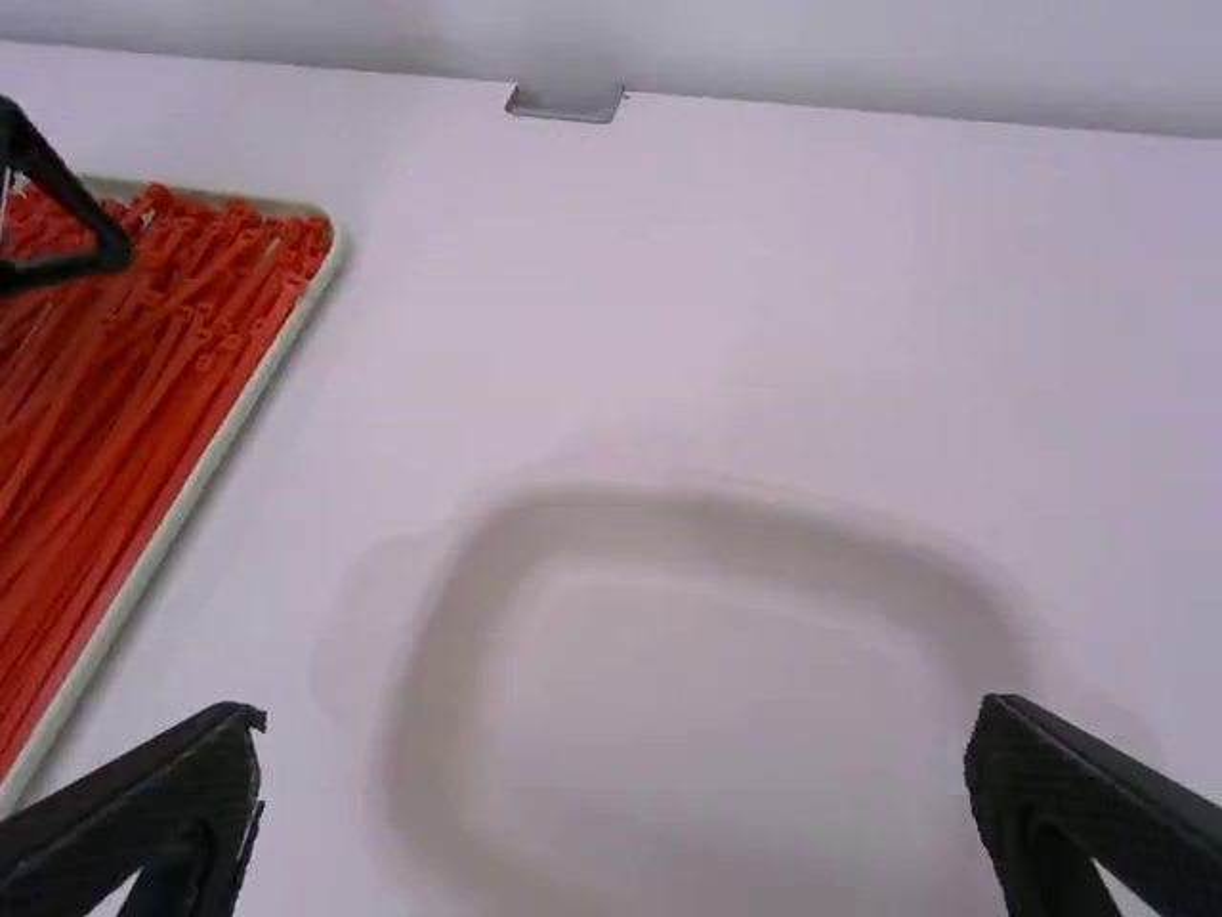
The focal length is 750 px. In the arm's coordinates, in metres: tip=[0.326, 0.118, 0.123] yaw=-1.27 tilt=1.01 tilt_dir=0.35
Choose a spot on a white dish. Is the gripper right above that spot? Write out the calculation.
White dish: pixel (707, 648)
Going straight down, the gripper lands at: (664, 851)
Error right in the image ≈ 0.017 m
Error up in the image ≈ 0.063 m
Image right, in the arm's axes = (cos(yaw), sin(yaw)) = (cos(-1.27), sin(-1.27)) = (0.296, -0.955)
Image up, in the arm's axes = (-sin(yaw), cos(yaw)) = (0.955, 0.296)
Move = error right × image right + error up × image up = 0.017 × (0.296, -0.955) + 0.063 × (0.955, 0.296) = (0.065, 0.002) m
Target = tip + move = (0.326, 0.118) + (0.065, 0.002) = (0.391, 0.120) m
Distance to move = √(0.065² + 0.002²) = 0.065 m
Lined up (within 0.02 m)? 0.065 ≥ 0.02, so no
